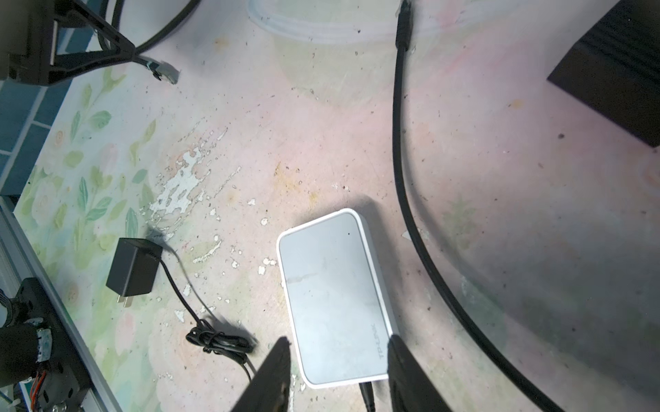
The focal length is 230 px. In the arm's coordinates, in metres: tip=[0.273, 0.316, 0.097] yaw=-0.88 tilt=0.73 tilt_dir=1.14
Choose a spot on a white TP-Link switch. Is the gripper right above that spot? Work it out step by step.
White TP-Link switch: pixel (332, 292)
Spot straight below the gripper: (367, 315)
Gap right in the image: about -0.025 m
Gap up in the image: about 0.013 m
Image right, in the arm's axes = (cos(yaw), sin(yaw)) = (cos(-0.88), sin(-0.88)) = (0.637, -0.771)
Image up, in the arm's axes = (-sin(yaw), cos(yaw)) = (0.771, 0.637)
Move = gap right * image right + gap up * image up = -0.025 * (0.637, -0.771) + 0.013 * (0.771, 0.637) = (-0.006, 0.028) m
Target = tip + move = (0.273, 0.316) + (-0.006, 0.028) = (0.267, 0.344) m
Distance to move = sqrt((-0.006)^2 + 0.028^2) = 0.029 m
Lined up (within 0.02 m)? 0.029 >= 0.02, so no
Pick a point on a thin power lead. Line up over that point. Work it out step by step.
Thin power lead: pixel (367, 392)
Spot straight below the gripper: (367, 315)
Gap right in the image: about -0.004 m
Gap up in the image: about -0.047 m
Image right, in the arm's axes = (cos(yaw), sin(yaw)) = (cos(-0.88), sin(-0.88)) = (0.637, -0.771)
Image up, in the arm's axes = (-sin(yaw), cos(yaw)) = (0.771, 0.637)
Move = gap right * image right + gap up * image up = -0.004 * (0.637, -0.771) + (-0.047) * (0.771, 0.637) = (-0.039, -0.027) m
Target = tip + move = (0.273, 0.316) + (-0.039, -0.027) = (0.234, 0.289) m
Distance to move = sqrt((-0.039)^2 + (-0.027)^2) = 0.047 m
Lined up before the move (within 0.02 m)? 0.047 >= 0.02, so no
